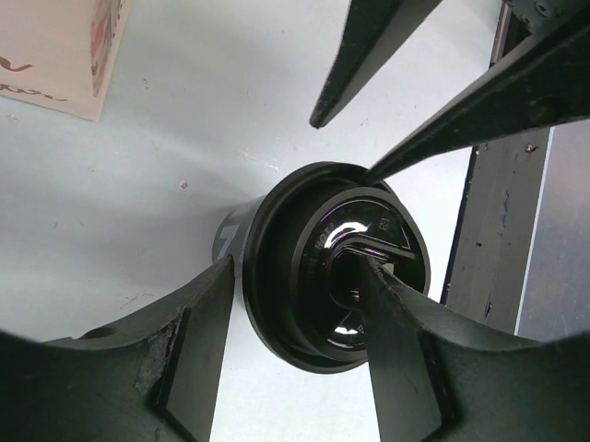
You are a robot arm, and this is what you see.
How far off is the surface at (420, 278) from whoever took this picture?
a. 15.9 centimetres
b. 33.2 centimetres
a
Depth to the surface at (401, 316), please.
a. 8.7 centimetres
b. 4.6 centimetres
a
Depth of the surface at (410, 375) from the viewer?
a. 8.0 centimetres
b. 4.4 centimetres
a
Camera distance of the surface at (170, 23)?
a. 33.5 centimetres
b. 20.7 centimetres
b
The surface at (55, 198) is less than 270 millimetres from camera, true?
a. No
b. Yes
b
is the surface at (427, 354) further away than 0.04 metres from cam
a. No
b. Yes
b
